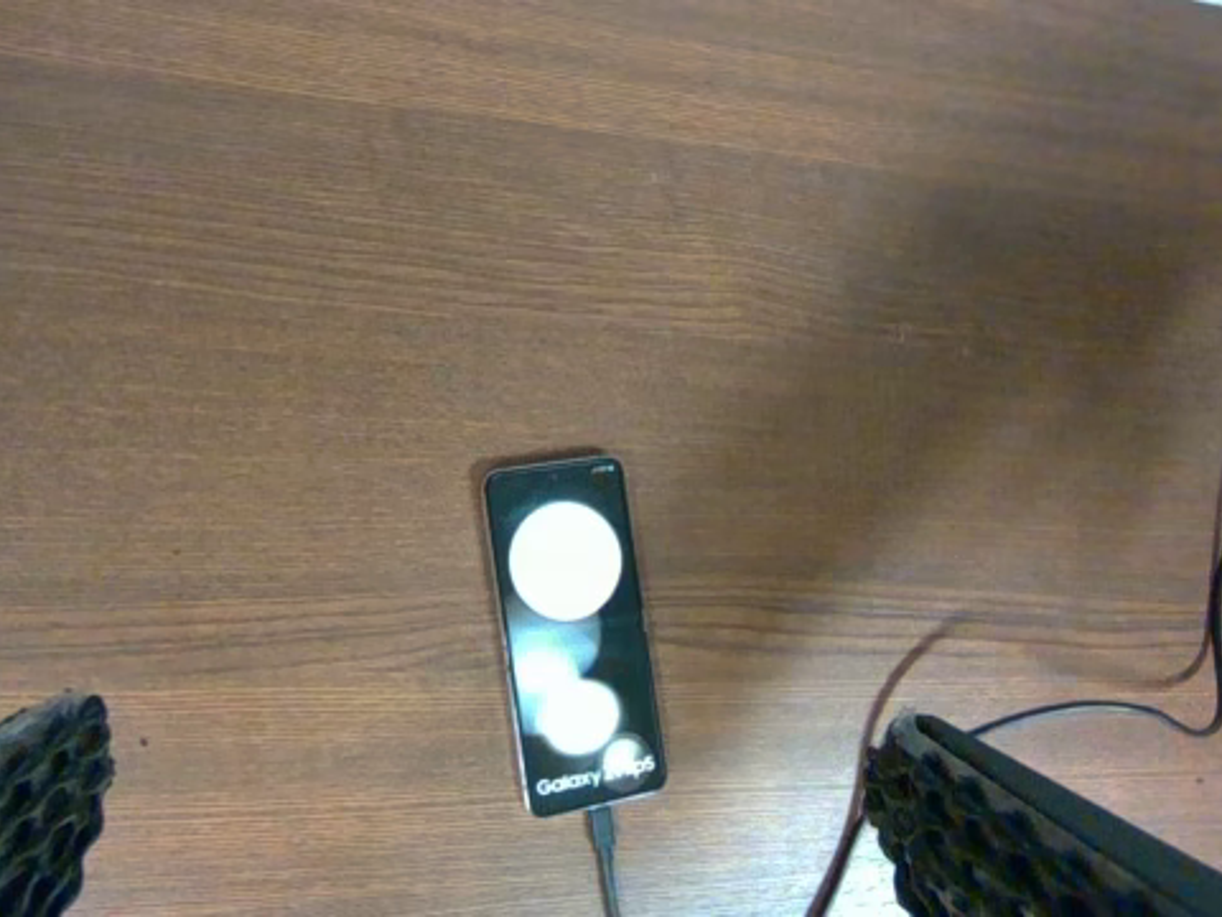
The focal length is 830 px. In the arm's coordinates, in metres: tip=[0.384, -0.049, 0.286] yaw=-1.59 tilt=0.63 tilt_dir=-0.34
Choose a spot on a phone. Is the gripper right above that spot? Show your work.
Phone: pixel (553, 500)
Spot straight below the gripper: (361, 616)
Gap right in the image: about 0.089 m
Gap up in the image: about 0.056 m
Image right, in the arm's axes = (cos(yaw), sin(yaw)) = (cos(-1.59), sin(-1.59)) = (-0.019, -1.000)
Image up, in the arm's axes = (-sin(yaw), cos(yaw)) = (1.000, -0.019)
Move = gap right * image right + gap up * image up = 0.089 * (-0.019, -1.000) + 0.056 * (1.000, -0.019) = (0.054, -0.090) m
New position = tip + move = (0.384, -0.049) + (0.054, -0.090) = (0.438, -0.139) m
Distance to move = sqrt(0.054^2 + (-0.090)^2) = 0.105 m
Lined up (within 0.02 m)? 0.105 >= 0.02, so no
